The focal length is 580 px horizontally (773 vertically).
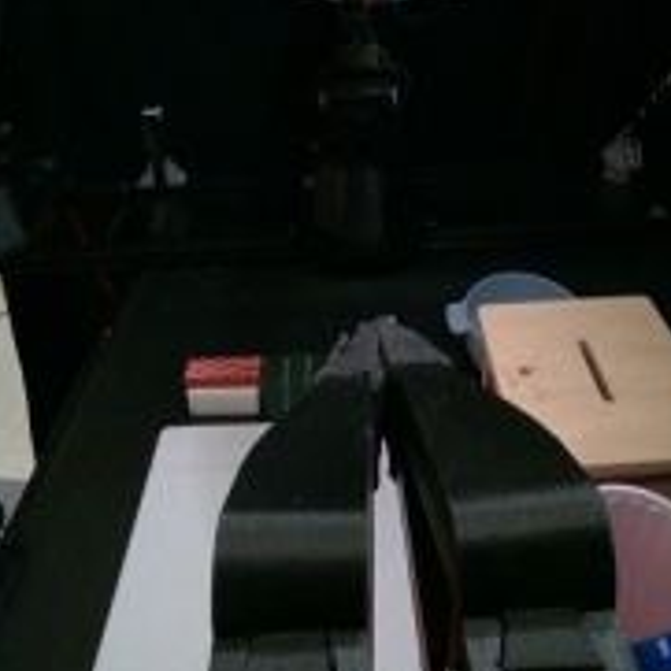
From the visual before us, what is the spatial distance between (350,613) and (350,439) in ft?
0.070

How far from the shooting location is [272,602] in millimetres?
73

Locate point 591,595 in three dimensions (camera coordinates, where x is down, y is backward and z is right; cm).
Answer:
(2.4, -7.3, 3.2)

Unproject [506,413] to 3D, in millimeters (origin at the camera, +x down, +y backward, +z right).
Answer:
(9, -93, 27)

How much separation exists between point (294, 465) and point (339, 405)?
16 millimetres

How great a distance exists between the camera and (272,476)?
0.270 feet

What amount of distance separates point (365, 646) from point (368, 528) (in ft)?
0.035

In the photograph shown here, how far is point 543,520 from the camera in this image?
7.3cm

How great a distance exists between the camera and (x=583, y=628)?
0.072 m

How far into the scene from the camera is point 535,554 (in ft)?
0.237

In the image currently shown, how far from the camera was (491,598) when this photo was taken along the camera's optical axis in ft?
0.240

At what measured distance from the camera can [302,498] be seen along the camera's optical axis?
7.7 cm

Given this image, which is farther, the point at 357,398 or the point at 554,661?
the point at 357,398

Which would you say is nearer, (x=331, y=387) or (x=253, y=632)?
(x=253, y=632)

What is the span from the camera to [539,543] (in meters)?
0.072

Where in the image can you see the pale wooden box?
(617, 383)

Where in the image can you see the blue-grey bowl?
(513,298)

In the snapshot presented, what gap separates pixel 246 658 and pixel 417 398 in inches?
1.74
